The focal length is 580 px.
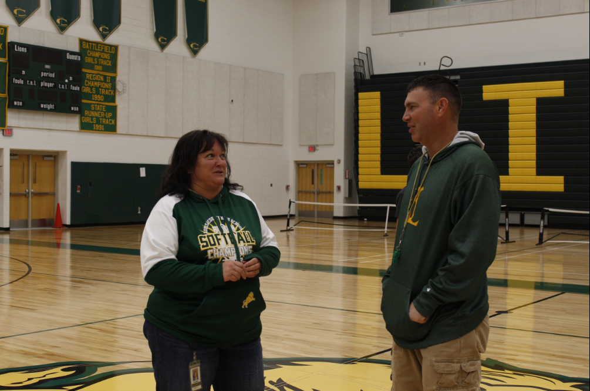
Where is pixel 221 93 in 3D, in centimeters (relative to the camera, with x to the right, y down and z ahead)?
(-279, -388, 2198)

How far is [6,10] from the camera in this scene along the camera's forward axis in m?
16.3

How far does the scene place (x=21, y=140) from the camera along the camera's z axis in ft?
55.1

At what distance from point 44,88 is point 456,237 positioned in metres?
17.1

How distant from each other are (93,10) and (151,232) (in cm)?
1757

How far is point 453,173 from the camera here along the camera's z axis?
2.31 metres

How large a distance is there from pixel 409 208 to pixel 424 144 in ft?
0.97

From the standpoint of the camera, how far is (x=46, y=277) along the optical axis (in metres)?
8.94

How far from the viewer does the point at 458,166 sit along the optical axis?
7.57 feet

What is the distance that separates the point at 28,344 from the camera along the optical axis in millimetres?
5184

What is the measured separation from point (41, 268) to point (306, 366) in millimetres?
6953

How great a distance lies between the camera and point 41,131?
56.5 feet

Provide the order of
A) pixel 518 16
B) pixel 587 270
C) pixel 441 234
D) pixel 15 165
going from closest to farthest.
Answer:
pixel 441 234 < pixel 587 270 < pixel 15 165 < pixel 518 16

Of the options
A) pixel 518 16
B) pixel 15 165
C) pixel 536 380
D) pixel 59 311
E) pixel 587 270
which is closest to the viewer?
pixel 536 380

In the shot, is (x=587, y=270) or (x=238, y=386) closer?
(x=238, y=386)

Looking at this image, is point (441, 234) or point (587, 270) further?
point (587, 270)

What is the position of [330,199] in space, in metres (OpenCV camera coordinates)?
(1.46, 0.16, 23.92)

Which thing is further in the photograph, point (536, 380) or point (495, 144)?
point (495, 144)

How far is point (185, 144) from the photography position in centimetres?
274

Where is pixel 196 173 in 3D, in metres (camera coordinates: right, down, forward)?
(-0.46, -0.10, 2.73)

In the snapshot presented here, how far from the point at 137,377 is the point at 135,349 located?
85 cm

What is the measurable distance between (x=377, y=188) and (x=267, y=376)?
1839 cm

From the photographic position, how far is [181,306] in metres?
2.54
